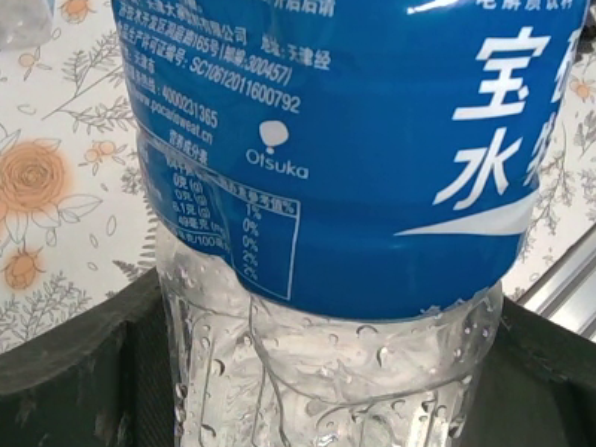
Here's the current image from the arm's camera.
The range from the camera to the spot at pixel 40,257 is 345 millimeters.
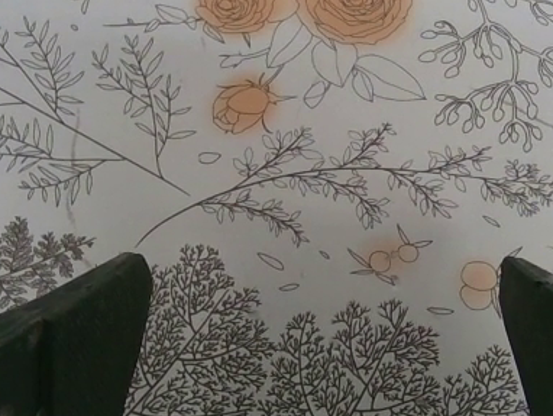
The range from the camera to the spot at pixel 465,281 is 169 millimeters.
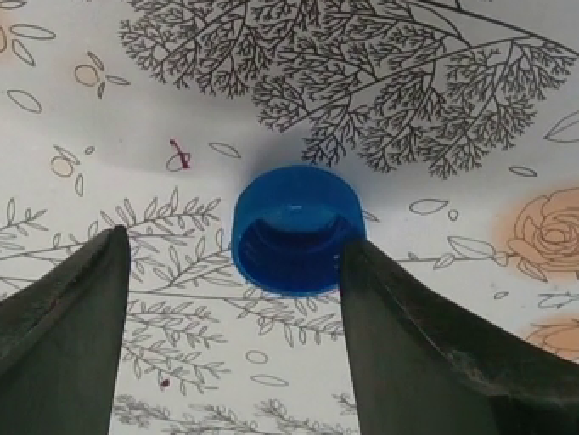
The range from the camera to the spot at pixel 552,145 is 146 millimeters.
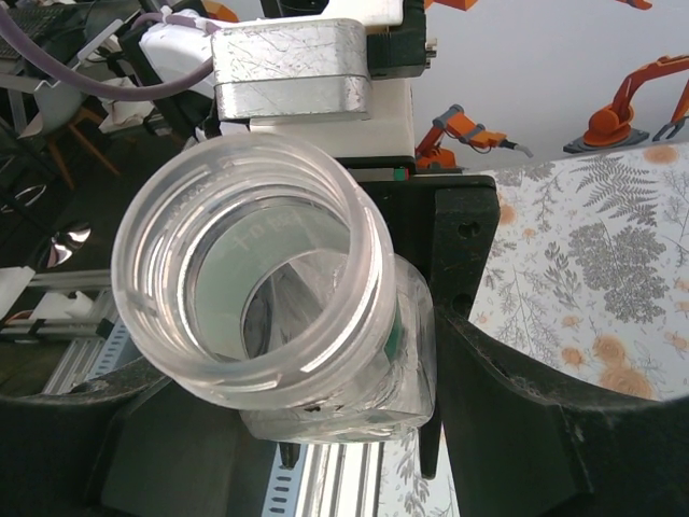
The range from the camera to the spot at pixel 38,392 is 712 millimeters.
